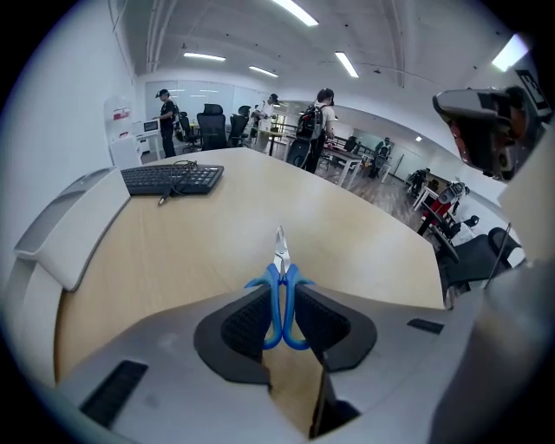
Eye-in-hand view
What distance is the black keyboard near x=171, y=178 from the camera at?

10.4 inches

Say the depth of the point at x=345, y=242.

9.0 inches

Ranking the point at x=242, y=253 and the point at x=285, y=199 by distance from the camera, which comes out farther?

The point at x=285, y=199

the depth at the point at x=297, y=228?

9.3 inches

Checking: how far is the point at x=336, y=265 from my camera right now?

7.3 inches

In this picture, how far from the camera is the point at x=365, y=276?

6.9 inches

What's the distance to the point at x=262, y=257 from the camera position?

6.9 inches

